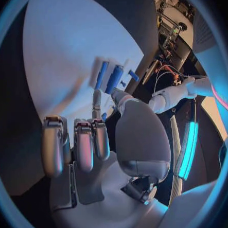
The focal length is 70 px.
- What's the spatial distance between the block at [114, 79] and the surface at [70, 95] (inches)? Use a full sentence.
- The actual distance between the block at [114, 79] and the surface at [70, 95] is close to 3.8 in.
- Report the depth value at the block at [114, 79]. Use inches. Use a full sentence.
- Along the camera's viewing axis, the block at [114, 79] is 5.8 in out.
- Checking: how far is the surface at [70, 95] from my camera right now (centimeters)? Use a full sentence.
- The surface at [70, 95] appears at a camera distance of 10.9 cm.
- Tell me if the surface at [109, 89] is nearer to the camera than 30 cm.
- Yes.
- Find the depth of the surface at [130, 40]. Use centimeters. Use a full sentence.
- Measured from the camera, the surface at [130, 40] is 13.6 cm away.
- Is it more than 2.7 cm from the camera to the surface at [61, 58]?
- Yes.
